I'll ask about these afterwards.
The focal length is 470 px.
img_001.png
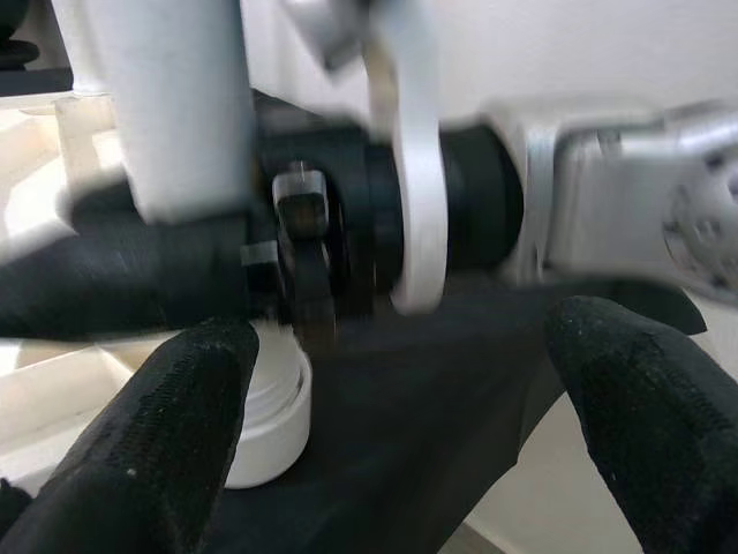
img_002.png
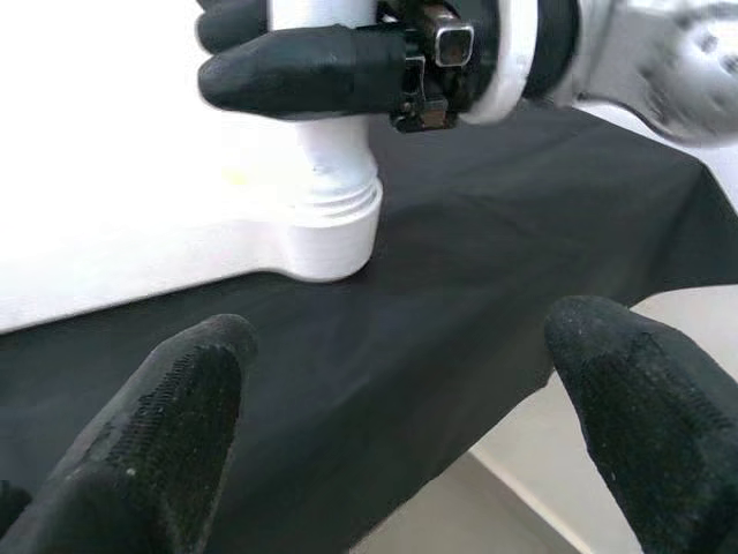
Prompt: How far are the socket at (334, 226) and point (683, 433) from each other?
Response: 18.1 centimeters

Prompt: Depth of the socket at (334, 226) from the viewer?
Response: 22.8 centimeters

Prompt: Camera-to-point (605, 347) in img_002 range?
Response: 8.0 centimeters

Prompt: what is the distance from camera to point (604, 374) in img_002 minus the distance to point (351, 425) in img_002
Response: -13.8 centimeters

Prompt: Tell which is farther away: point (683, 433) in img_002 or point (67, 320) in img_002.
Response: point (67, 320) in img_002

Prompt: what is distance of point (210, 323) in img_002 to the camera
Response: 9.4 centimeters

